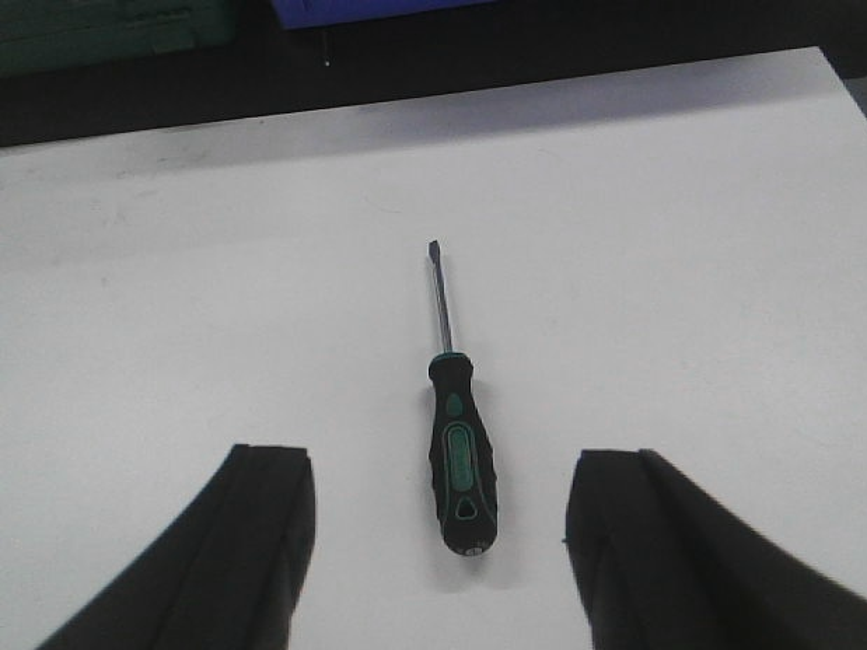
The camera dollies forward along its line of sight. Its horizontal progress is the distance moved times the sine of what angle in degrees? About 39 deg
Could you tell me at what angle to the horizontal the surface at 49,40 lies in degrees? About 89 deg
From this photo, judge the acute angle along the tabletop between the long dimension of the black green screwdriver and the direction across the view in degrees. About 87 deg
